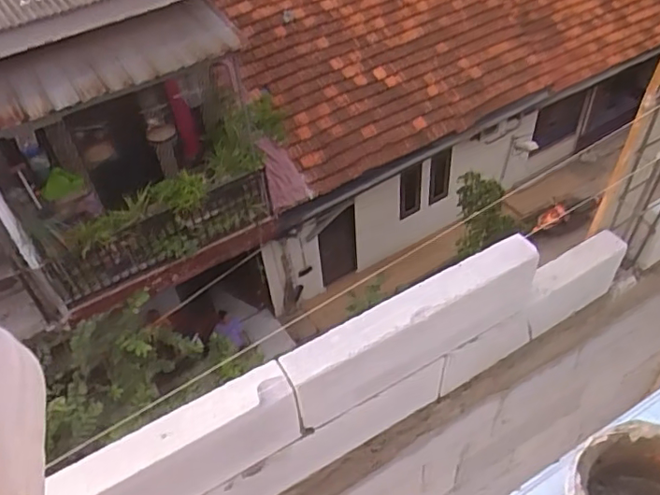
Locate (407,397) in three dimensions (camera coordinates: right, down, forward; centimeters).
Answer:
(17.4, 33.8, 131.2)

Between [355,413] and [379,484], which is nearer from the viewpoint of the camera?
[355,413]

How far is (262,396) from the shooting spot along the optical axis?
40.22 inches

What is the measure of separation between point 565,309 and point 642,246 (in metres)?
0.299

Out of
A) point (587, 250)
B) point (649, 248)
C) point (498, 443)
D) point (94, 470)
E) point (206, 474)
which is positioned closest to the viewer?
point (94, 470)

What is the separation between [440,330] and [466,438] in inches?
27.64

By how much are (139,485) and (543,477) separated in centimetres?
83.2

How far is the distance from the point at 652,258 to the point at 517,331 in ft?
1.652

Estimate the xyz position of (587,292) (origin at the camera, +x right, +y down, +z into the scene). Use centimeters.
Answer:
(65.9, 11.6, 149.0)

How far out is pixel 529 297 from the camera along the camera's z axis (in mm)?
1345

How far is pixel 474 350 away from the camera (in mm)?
1339

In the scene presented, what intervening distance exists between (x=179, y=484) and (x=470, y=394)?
2.642ft

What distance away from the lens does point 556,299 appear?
4.651ft

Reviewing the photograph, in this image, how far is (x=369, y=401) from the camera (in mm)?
1232

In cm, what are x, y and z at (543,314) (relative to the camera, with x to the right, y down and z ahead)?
(52.4, 16.4, 142.8)

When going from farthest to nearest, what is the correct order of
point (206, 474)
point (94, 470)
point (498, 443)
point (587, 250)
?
point (498, 443), point (587, 250), point (206, 474), point (94, 470)

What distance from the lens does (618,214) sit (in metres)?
1.459

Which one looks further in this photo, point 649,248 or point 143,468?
point 649,248

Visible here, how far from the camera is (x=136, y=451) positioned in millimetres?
973

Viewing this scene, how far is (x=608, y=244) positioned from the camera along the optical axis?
1.433m

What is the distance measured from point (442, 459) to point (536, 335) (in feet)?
1.648

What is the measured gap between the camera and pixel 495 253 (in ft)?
3.900

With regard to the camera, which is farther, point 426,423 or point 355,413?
point 426,423
